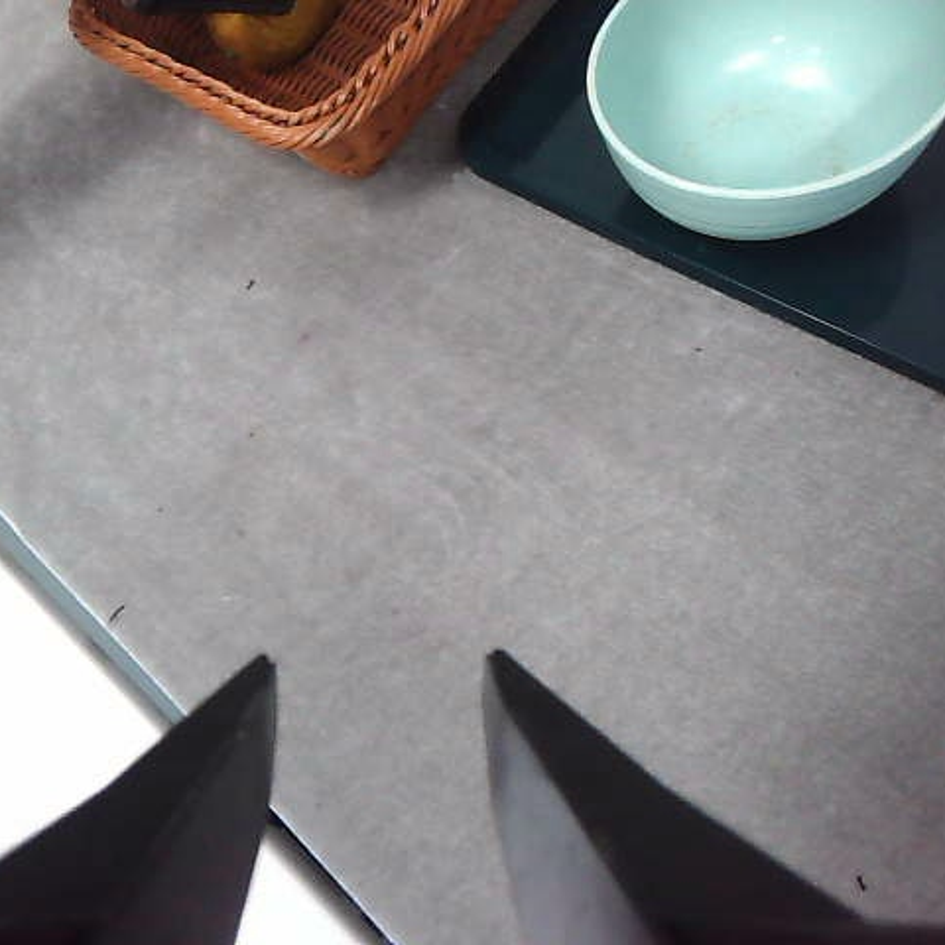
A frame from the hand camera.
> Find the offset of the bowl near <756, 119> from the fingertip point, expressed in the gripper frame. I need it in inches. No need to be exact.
Right by 6 inches, up by 3 inches, forward by 11 inches.
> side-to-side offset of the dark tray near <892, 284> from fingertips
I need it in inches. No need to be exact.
Right by 7 inches.
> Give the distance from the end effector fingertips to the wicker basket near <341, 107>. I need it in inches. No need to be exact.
~11 inches.
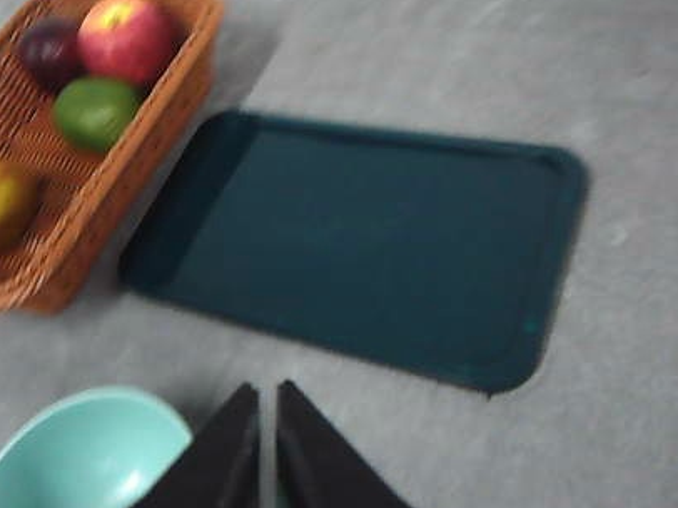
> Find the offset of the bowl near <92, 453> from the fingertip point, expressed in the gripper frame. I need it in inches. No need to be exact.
Left by 4 inches, down by 7 inches, forward by 9 inches.
